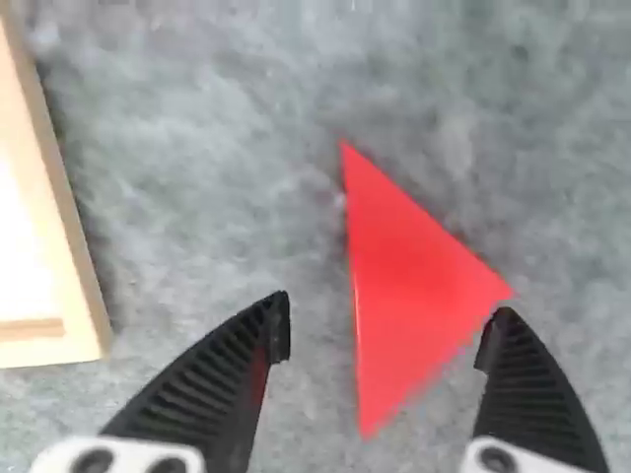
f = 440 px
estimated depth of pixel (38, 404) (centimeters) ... 16
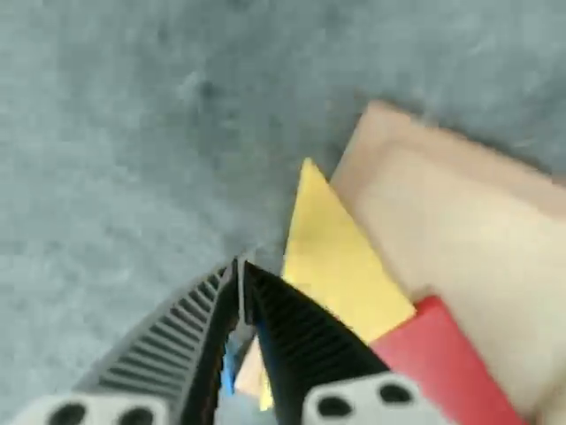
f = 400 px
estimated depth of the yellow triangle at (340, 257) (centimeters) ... 15
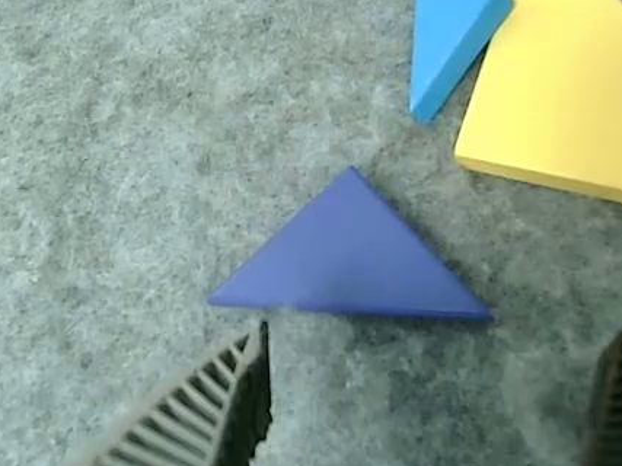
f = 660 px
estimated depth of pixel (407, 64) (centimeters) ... 17
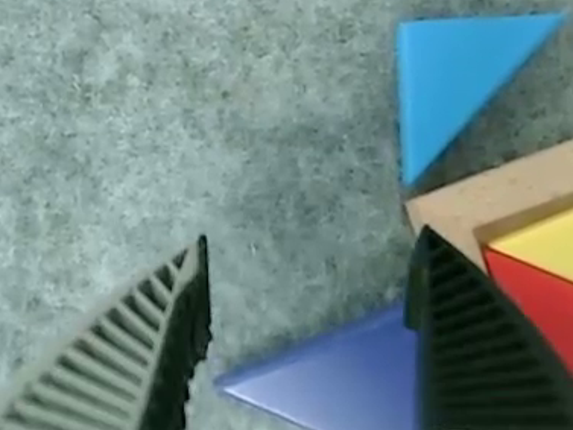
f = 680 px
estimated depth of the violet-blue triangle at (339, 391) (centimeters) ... 15
